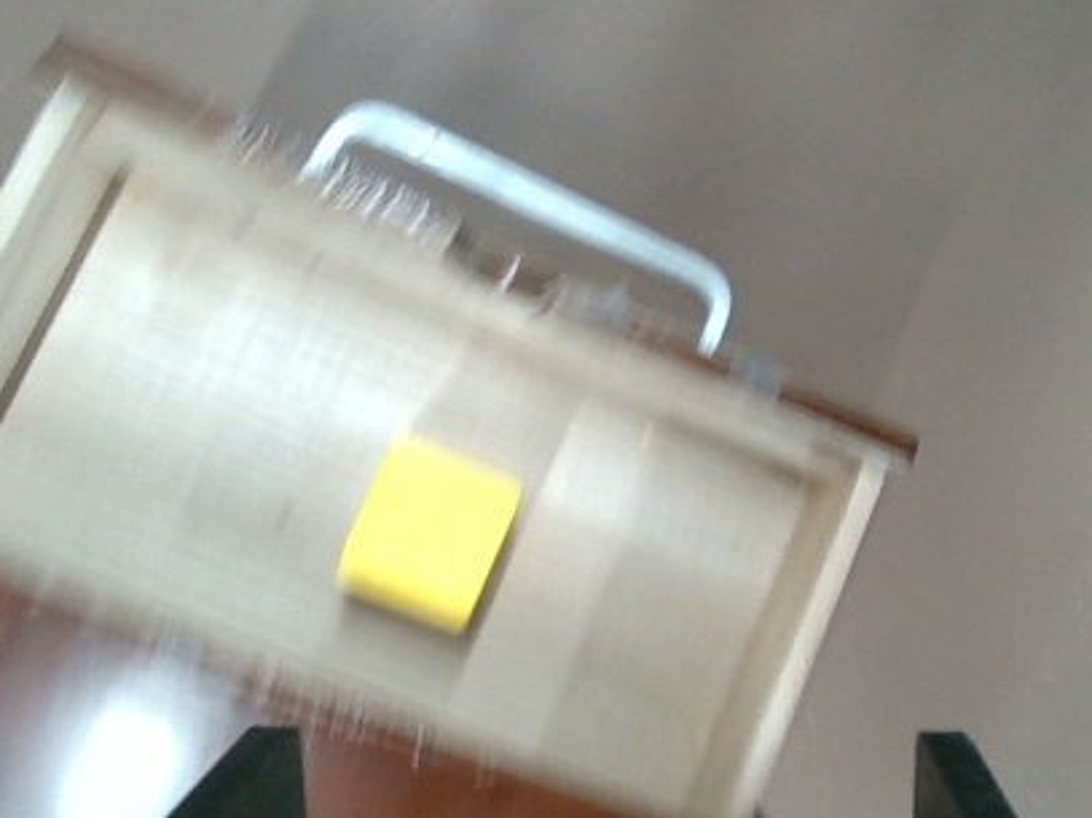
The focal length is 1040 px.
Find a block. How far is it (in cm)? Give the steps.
Location: (430, 535)
Opposite edges: (363, 506), (495, 565)
Apparent size = √((495 − 363)² + (565 − 506)²) = 145 px
Real size ≈ 5.4 cm
Depth = focal length × real size / apparent size = 1040 × 5.4 / 145 = 38.7 cm
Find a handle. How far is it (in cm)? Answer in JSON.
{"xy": [529, 210], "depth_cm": 53.9}
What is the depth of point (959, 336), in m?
0.582
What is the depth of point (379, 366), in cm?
40.7
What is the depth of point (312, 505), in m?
0.401
